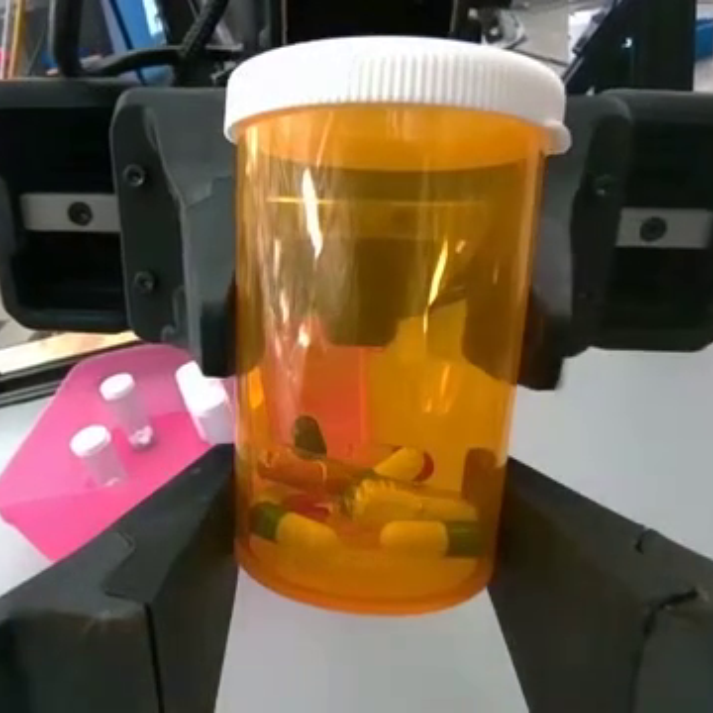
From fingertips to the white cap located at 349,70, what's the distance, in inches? 2.5 in
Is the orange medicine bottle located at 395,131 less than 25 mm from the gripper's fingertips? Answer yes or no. No
